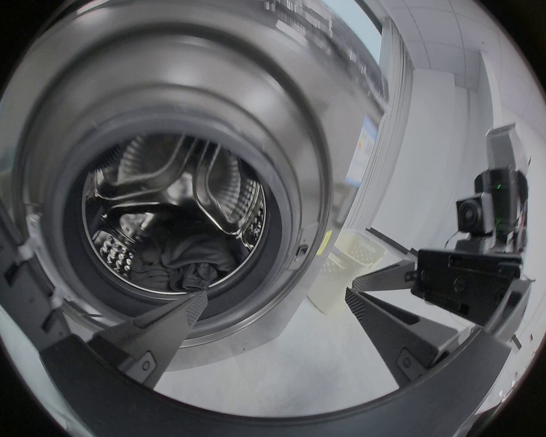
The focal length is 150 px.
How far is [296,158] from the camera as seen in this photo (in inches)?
6.39

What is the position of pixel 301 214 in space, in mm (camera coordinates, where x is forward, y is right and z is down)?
(214, 44, -4)

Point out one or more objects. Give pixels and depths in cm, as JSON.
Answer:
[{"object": "clothes", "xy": [181, 262], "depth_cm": 26.8}]

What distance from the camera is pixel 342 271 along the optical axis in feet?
1.768

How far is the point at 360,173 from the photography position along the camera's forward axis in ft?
0.765

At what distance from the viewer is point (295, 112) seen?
0.427 feet

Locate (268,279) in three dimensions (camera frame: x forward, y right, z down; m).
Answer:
(0.243, -0.006, 0.107)

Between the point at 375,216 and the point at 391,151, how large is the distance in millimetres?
991

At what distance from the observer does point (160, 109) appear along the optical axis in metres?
0.076

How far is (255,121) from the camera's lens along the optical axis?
121mm

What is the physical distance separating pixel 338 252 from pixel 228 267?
0.434m

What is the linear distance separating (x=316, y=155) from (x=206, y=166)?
30.4 cm

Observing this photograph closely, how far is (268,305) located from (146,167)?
431 millimetres

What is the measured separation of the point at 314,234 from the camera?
24.8cm

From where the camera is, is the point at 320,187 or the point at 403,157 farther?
the point at 403,157

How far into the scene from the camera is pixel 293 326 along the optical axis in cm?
54.1

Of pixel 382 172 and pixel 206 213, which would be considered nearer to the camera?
pixel 206 213

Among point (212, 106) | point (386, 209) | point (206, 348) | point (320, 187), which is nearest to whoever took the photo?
point (212, 106)
